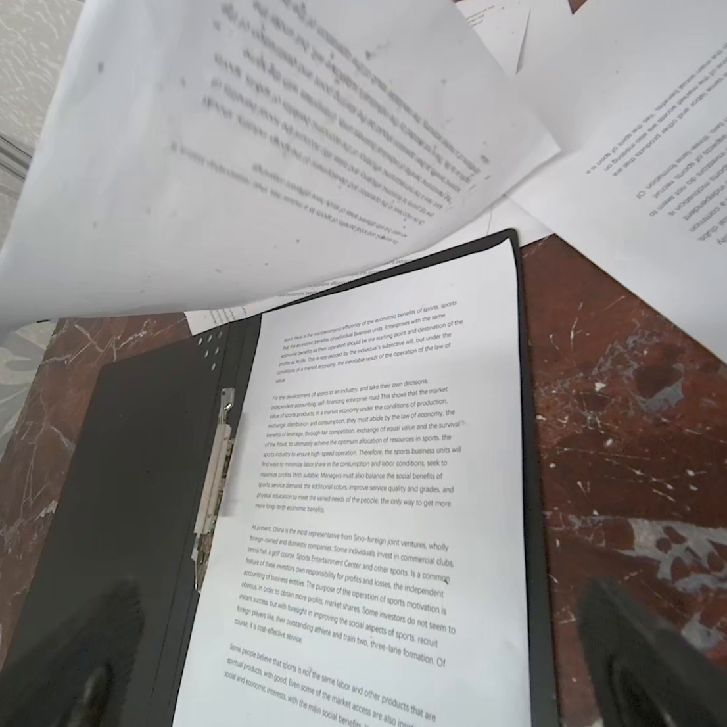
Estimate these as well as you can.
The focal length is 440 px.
**Does the metal spine clip lie within pixel columns width / 2 to width?
1: no
2: yes**
1

**If only the left half of the picture were blacked out, would the metal spine clip be mostly blacked out too?
1: yes
2: no**
1

